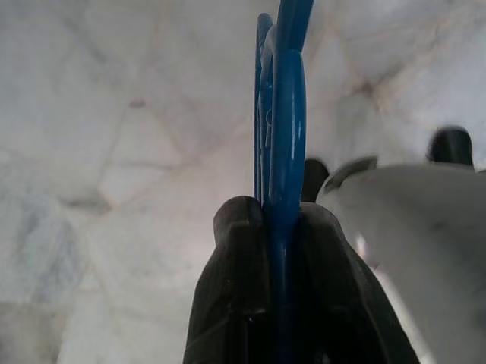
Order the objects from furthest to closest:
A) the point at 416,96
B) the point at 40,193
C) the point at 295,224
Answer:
the point at 40,193
the point at 416,96
the point at 295,224

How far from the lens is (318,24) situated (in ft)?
1.97

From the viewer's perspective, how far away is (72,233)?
70.9cm

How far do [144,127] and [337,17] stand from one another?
0.45m

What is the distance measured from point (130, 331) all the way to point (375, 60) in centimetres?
79.7

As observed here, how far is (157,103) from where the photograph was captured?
0.65 m

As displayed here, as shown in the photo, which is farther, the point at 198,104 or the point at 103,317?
the point at 103,317

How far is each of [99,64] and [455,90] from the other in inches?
28.79

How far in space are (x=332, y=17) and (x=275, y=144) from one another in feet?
2.07

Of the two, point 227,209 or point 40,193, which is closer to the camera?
point 227,209

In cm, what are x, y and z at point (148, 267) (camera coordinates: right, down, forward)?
(-22.4, 19.4, 70.0)

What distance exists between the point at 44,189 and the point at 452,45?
2.992ft

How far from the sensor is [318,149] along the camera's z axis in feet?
2.06

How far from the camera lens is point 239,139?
0.65 metres

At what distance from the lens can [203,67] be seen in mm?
636

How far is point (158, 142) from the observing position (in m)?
0.66

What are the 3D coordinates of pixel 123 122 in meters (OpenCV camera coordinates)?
(-0.267, -0.130, 0.665)

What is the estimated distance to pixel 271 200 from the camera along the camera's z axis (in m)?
0.08

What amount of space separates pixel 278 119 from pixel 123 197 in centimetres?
67.6

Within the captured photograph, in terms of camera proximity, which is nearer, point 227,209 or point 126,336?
point 227,209

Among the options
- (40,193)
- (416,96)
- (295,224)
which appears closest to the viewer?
(295,224)

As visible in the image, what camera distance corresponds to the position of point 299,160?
0.07m

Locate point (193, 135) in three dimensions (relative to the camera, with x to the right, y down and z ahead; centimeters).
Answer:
(-11.4, -10.0, 65.4)
